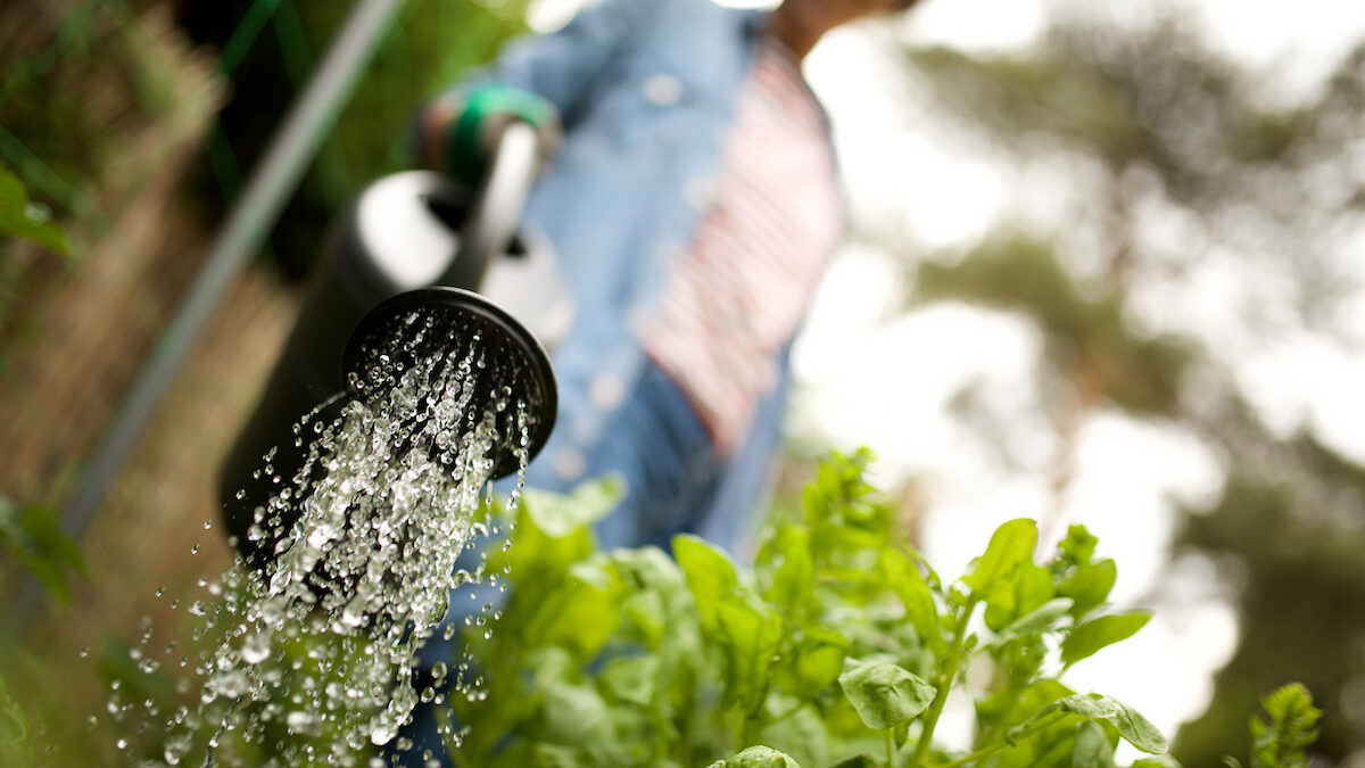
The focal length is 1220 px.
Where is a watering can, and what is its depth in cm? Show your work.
Location: (396, 283)
Edge pixels: (220, 496), (535, 172)
Size in pixels = sqrt((535 - 220)**2 + (496 - 172)**2) = 452 px
Real size ~ 30.8 cm
Depth = focal length * real size / size in pixels = 1220 * 30.8 / 452 = 83.1 cm
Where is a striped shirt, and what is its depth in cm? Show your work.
Location: (751, 254)
Edge pixels: (710, 435), (796, 66)
Size in pixels = sqrt((796 - 710)**2 + (435 - 66)**2) = 379 px
Real size ~ 48.2 cm
Depth = focal length * real size / size in pixels = 1220 * 48.2 / 379 = 155.2 cm
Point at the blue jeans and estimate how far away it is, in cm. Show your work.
Location: (640, 517)
Edge pixels: (387, 754), (695, 413)
Size in pixels = sqrt((695 - 387)**2 + (754 - 413)**2) = 460 px
Real size ~ 52.4 cm
Depth = focal length * real size / size in pixels = 1220 * 52.4 / 460 = 139.0 cm
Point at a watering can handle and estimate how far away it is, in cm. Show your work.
Location: (496, 205)
Edge pixels: (462, 287), (530, 126)
Size in pixels = sqrt((530 - 462)**2 + (287 - 126)**2) = 175 px
Real size ~ 11.8 cm
Depth = focal length * real size / size in pixels = 1220 * 11.8 / 175 = 82.3 cm
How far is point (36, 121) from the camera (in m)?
1.627
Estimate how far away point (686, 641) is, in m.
0.739
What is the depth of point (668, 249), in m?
1.464
